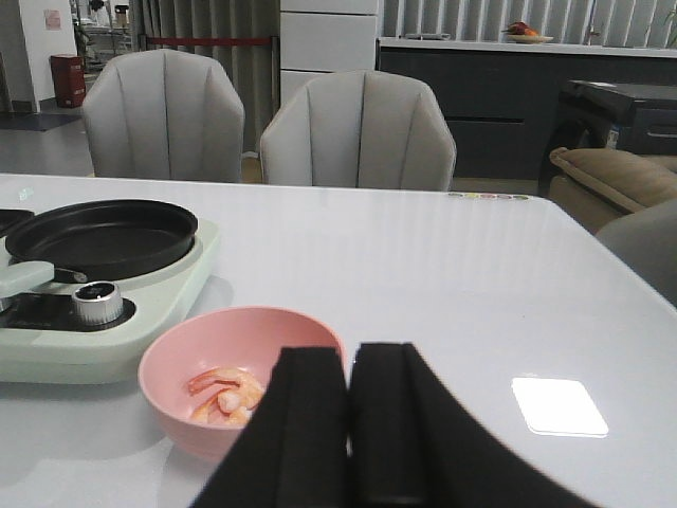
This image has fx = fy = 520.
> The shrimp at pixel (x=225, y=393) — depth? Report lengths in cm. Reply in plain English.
From the lens, the shrimp at pixel (x=225, y=393) is about 37.0 cm away.
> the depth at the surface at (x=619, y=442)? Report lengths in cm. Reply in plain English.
Along the camera's viewing axis, the surface at (x=619, y=442) is 37.1 cm out.
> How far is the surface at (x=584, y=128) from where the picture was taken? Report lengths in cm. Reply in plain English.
The scene depth at the surface at (x=584, y=128) is 194.7 cm.
